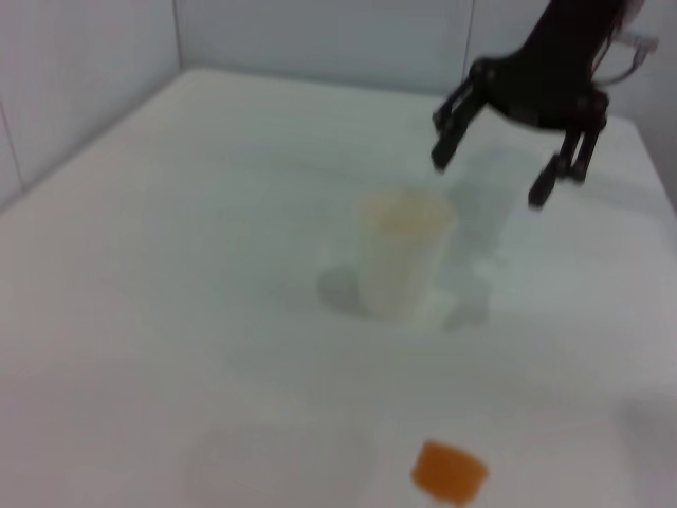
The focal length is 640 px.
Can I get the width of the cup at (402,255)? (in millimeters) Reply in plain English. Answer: In reality, the cup at (402,255) is 57 millimeters wide.
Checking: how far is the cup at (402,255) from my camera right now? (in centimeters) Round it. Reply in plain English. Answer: From the viewpoint of this photo, the cup at (402,255) is 42 centimeters away.
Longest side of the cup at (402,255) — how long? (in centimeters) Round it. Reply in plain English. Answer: Along its longest axis, the cup at (402,255) measures 9 centimeters.
